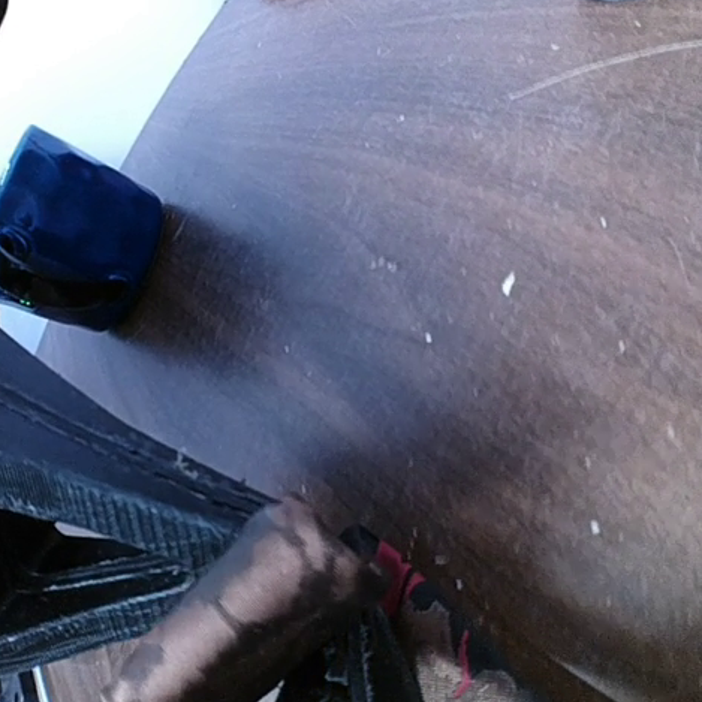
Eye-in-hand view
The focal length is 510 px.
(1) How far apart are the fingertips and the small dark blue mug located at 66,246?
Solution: 19.0 cm
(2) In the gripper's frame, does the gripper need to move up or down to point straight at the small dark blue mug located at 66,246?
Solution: up
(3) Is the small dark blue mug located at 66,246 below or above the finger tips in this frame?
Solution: above
